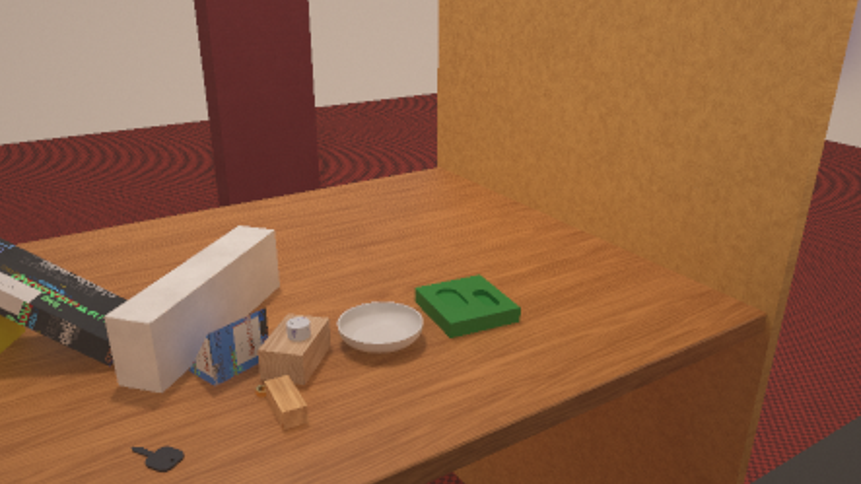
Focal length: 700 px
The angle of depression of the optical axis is 23°.
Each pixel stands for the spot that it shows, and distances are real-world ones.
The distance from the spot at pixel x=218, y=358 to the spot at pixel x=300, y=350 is 8.4 centimeters.
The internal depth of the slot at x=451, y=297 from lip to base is 0.5 centimeters.
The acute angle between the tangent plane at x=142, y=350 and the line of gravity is 0°.
